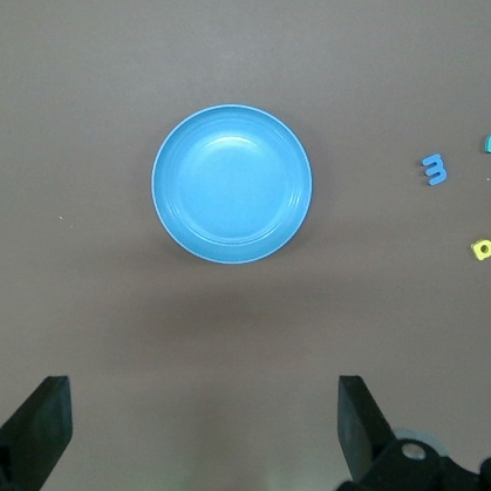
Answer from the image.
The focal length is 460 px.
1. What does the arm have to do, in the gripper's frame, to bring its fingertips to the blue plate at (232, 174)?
0.7 cm right / 7.7 cm up / 42.1 cm forward
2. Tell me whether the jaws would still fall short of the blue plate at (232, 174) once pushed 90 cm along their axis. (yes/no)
No
